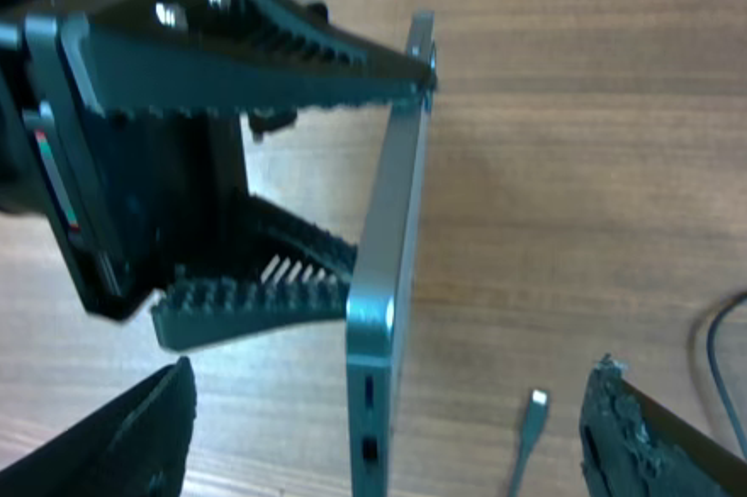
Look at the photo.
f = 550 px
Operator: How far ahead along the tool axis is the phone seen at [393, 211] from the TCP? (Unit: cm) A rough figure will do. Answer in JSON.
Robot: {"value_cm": 2}
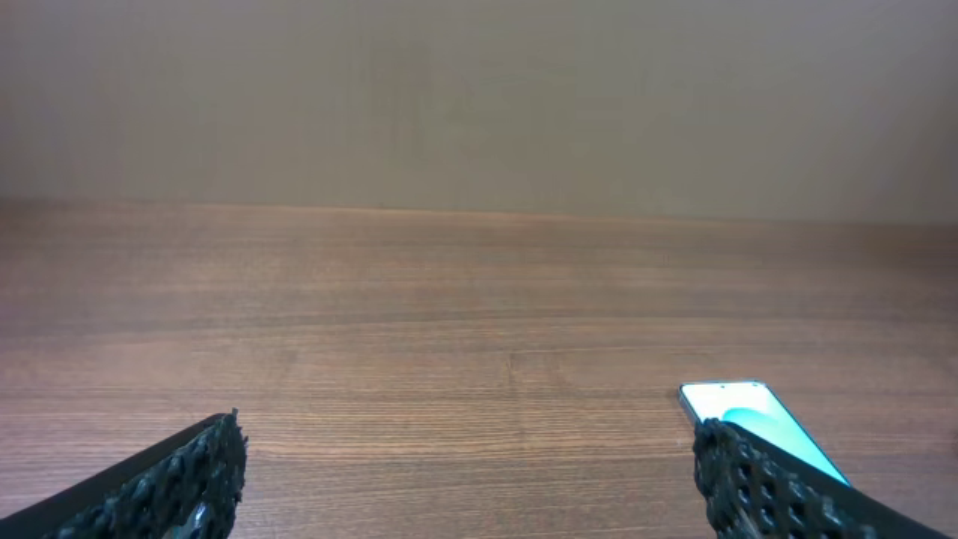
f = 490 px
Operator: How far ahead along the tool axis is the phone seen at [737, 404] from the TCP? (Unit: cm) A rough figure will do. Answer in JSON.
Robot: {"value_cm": 19}
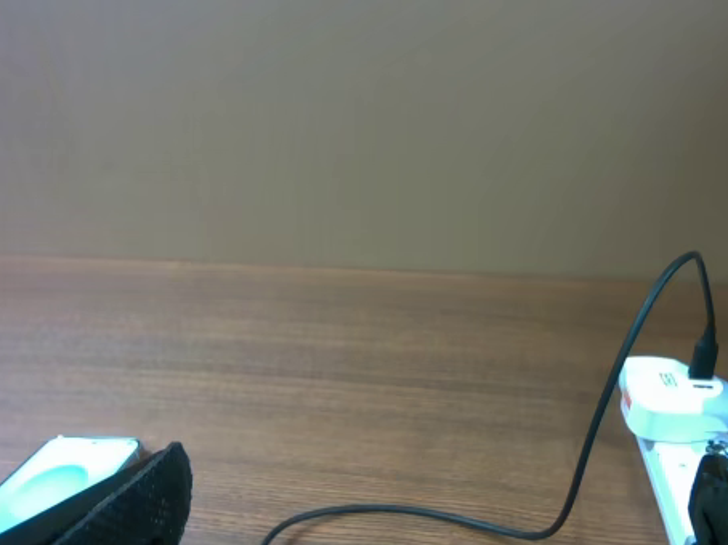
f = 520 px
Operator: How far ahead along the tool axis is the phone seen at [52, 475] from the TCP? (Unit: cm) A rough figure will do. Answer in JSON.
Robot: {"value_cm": 17}
